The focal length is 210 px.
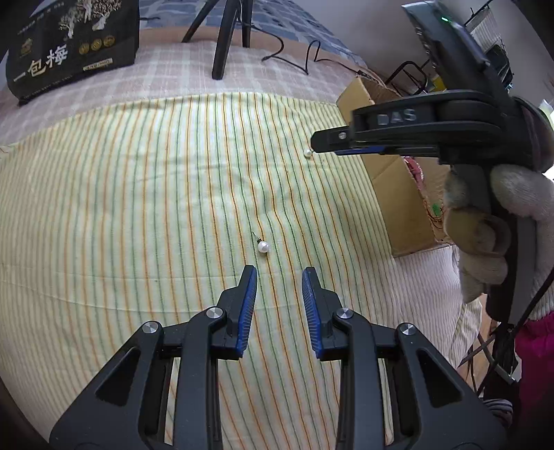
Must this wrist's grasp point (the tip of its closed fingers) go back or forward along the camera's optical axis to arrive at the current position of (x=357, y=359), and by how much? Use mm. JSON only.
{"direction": "back", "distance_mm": 82}

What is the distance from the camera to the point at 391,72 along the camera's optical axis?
1.57 metres

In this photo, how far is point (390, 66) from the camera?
4.891 ft

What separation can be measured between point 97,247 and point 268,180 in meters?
0.16

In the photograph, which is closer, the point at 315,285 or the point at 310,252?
the point at 315,285

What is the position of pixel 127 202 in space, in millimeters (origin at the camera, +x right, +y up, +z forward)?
(-117, 12, 137)

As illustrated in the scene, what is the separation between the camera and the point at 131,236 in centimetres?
13.0

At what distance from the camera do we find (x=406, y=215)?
7.88 inches

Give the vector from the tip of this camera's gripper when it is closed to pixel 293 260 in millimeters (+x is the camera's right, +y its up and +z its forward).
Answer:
(13, 0, 42)

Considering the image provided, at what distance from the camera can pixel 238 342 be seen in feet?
0.20

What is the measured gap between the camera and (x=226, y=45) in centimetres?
20.9

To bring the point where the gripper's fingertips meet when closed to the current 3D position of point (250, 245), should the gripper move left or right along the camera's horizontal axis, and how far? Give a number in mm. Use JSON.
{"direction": "left", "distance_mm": 21}

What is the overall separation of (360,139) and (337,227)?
0.355 feet

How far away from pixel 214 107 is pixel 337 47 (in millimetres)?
626

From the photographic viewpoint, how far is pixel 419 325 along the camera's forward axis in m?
0.20

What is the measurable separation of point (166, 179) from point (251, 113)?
0.399 feet

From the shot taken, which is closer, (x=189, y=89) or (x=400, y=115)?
(x=400, y=115)

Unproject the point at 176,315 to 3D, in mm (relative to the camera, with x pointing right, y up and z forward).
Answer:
(-70, -67, 125)

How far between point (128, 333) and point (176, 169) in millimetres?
136

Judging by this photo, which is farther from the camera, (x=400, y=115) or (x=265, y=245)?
(x=265, y=245)

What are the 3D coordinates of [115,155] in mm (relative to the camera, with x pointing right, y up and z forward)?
(-143, 55, 143)

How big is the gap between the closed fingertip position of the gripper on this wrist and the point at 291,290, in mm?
41

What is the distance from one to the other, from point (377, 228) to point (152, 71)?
0.35m

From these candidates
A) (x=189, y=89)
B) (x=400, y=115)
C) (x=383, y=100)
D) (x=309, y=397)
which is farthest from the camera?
(x=383, y=100)

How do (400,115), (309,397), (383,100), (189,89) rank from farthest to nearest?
1. (383,100)
2. (189,89)
3. (309,397)
4. (400,115)

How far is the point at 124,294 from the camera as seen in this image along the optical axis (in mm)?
114

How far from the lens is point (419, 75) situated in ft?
4.32
